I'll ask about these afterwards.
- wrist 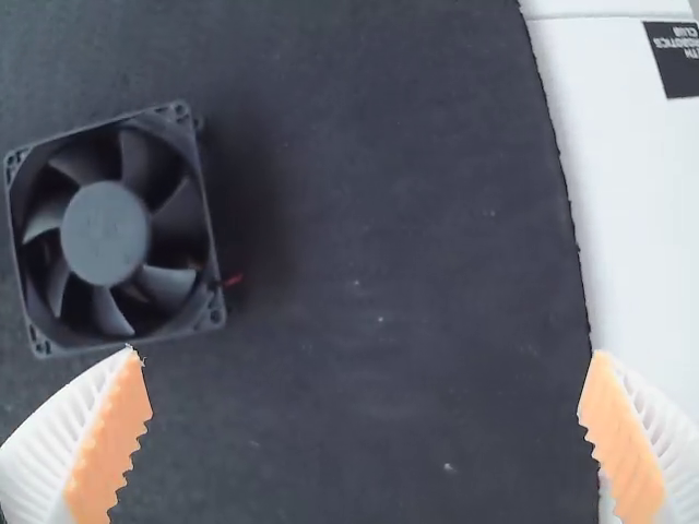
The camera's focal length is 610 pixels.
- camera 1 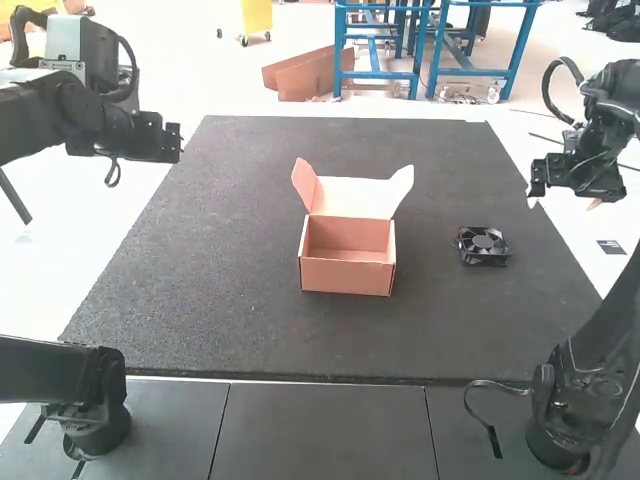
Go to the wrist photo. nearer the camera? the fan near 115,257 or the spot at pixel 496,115 fan near 115,257
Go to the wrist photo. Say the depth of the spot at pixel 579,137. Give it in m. 0.278
